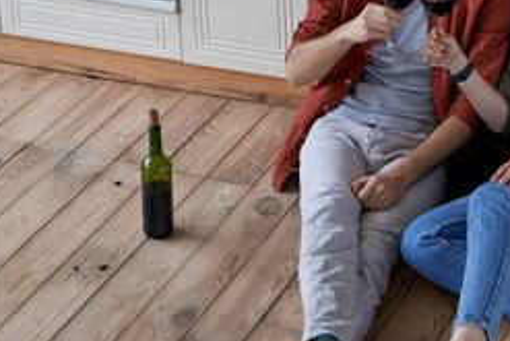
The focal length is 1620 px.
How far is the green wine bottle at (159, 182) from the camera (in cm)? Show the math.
Endpoints: (154, 108), (158, 240)
True size ≈ 31.4 cm
Size in pixels = sqrt((158 - 154)^2 + (240 - 108)^2) = 132 px
Distance from the camera = focal length * true size / size in pixels = 1620 * 31.4 / 132 = 385.4 cm
